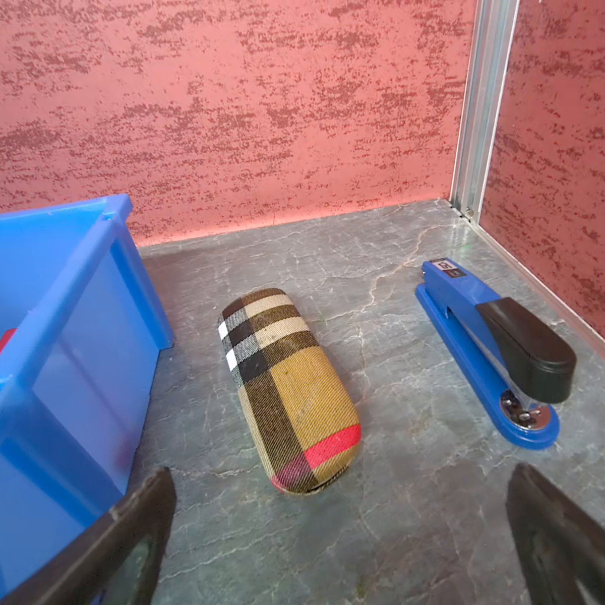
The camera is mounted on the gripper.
Query: Could you work out how the blue-and-black stapler @ (x=518, y=362) must move to reach the tan plaid case @ (x=299, y=408), in terms of the camera's left/right, up/down and forward/back? (Unit: cm) A rough figure will do. Use signs: + is right and down and forward.
Result: (-12, +3, +0)
Query: Is the tan plaid case @ (x=299, y=408) more than 11 centimeters in width? (Y/N)
Result: N
Query: Does the blue-and-black stapler @ (x=518, y=362) measure more than 20 centimeters in width? (Y/N)
Result: N
